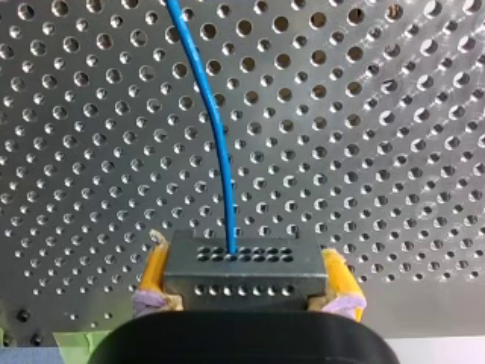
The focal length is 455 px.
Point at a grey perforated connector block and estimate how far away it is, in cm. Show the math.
Position in the image: (243, 279)
Edge pixels: (167, 269), (323, 272)
Size in the image = sqrt((323 - 167)^2 + (272 - 269)^2) = 156 px
Physical size ≈ 4.0 cm
Distance from the camera = focal length * physical size / size in the image = 455 * 4.0 / 156 = 11.7 cm
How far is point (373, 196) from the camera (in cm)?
30.7
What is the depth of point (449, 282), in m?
0.34
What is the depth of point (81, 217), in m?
0.33
